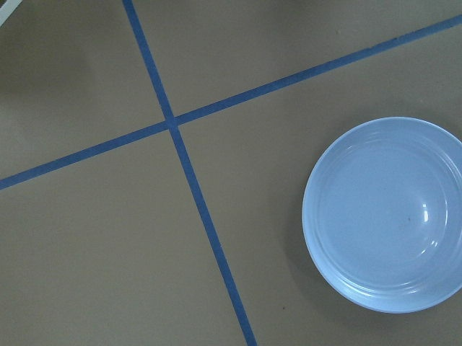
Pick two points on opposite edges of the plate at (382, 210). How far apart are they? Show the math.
True size ~ 19.8 cm
Edge pixels: (382, 119), (382, 311)
Size in pixels = 311 - 119 = 192 px
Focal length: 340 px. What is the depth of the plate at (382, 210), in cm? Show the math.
Distance from the camera = focal length * true size / size in pixels = 340 * 19.8 / 192 = 35.1 cm
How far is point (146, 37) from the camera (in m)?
0.356
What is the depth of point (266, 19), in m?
0.365
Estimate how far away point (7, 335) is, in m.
0.335
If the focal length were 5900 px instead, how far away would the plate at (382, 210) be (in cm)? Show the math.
Distance from the camera = focal length * true size / size in pixels = 5900 * 19.8 / 192 = 608.4 cm
